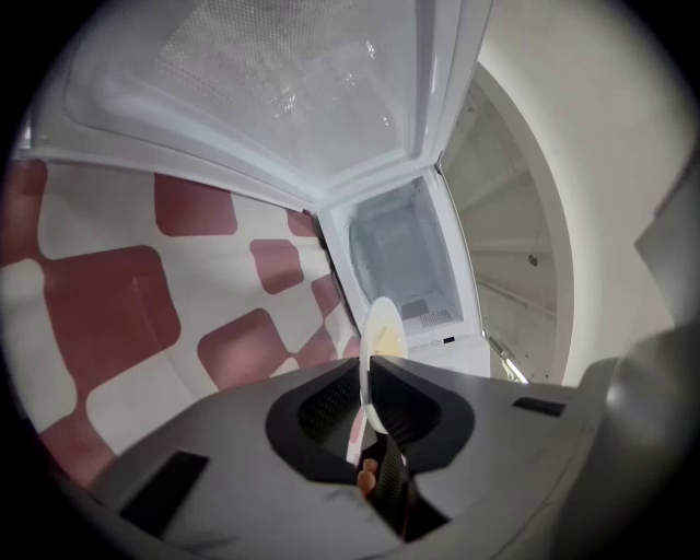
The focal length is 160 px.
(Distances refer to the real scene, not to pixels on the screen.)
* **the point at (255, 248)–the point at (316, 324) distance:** 13 cm.
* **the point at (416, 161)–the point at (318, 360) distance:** 31 cm.
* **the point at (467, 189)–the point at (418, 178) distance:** 420 cm.
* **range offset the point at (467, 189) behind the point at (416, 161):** 297 cm.
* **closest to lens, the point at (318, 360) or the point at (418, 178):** The point at (318, 360).
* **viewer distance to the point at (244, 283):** 14 cm.
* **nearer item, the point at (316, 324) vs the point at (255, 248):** The point at (255, 248).
